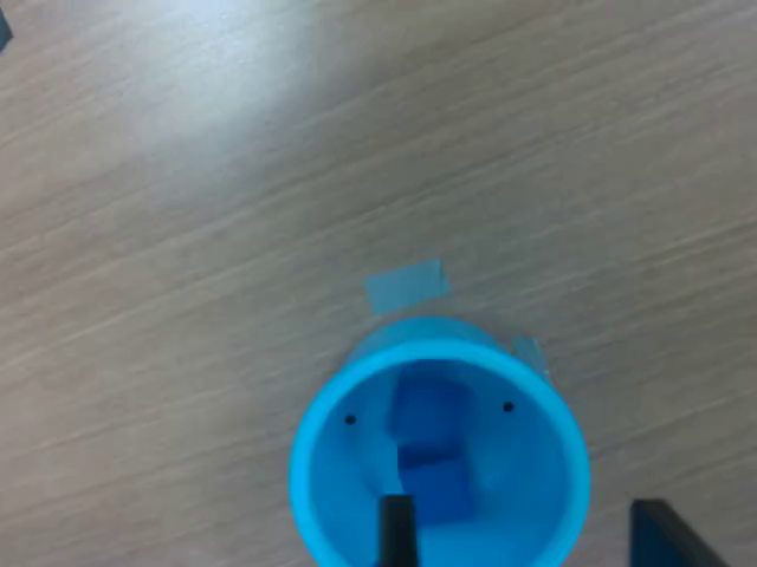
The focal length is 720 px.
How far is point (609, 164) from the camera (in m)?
0.292
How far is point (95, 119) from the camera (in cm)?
29.2
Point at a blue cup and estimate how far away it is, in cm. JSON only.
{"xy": [505, 501], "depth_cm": 28.7}
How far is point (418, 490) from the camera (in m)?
0.290
